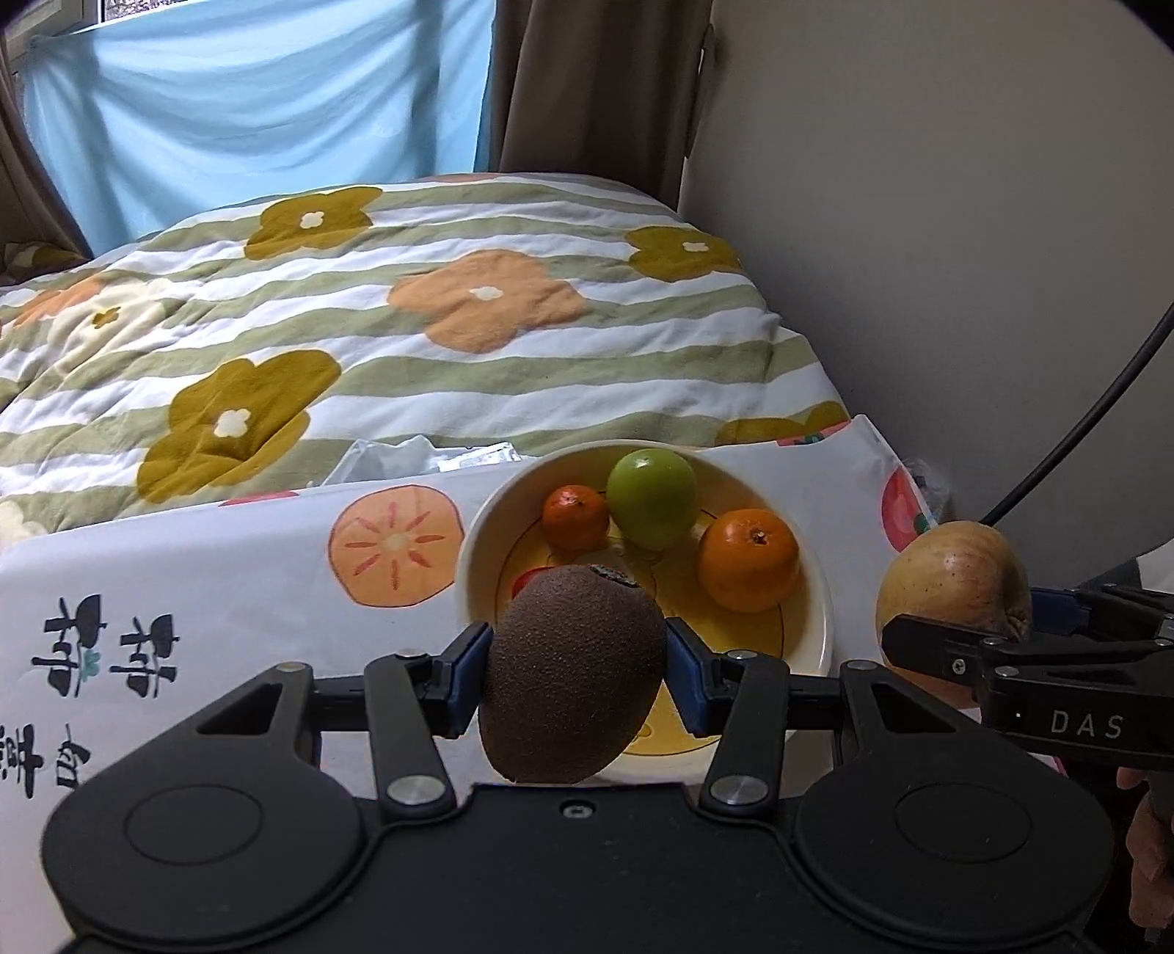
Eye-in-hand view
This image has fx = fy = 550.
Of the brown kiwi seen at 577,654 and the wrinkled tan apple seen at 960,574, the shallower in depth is the brown kiwi.
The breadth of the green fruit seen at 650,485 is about 5 cm.
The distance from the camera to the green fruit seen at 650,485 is 29 cm.
